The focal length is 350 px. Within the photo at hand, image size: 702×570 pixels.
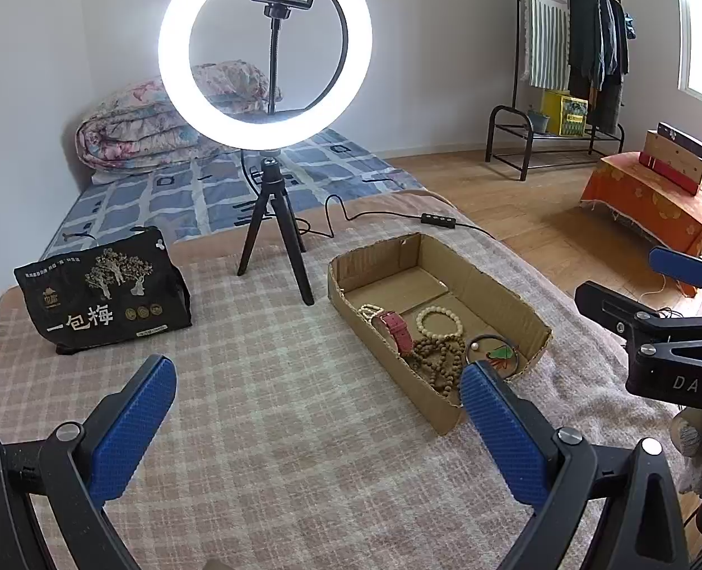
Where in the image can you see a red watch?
[395,330]

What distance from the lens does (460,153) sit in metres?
2.073

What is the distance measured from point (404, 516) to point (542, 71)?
7.231 ft

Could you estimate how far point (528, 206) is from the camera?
148.6 centimetres

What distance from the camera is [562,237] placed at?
1.276 meters

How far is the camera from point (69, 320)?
1.153 feet

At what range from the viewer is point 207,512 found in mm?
250

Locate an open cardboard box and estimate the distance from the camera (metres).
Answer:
(527, 309), 0.380 metres

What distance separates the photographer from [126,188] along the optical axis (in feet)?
2.927

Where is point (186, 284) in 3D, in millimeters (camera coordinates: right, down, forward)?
(-262, 1, 508)

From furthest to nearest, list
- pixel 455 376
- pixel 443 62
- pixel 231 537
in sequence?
1. pixel 443 62
2. pixel 455 376
3. pixel 231 537

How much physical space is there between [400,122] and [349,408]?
6.129 ft

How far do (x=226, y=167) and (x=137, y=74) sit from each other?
78.7 cm

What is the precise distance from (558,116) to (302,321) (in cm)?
218.3

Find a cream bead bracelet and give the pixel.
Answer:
(440,322)

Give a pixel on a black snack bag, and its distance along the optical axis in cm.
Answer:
(104, 295), 36.8 cm

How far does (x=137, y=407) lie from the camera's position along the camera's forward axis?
71 mm

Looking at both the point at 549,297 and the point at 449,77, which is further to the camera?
the point at 449,77

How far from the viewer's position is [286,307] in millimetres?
475

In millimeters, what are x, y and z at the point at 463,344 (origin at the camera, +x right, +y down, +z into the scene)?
(140, 74, 410)

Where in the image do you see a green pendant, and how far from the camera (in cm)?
(496,354), 38.9 cm

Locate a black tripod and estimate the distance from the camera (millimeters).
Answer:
[274,51], 314 millimeters

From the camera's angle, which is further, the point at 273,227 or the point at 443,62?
the point at 443,62
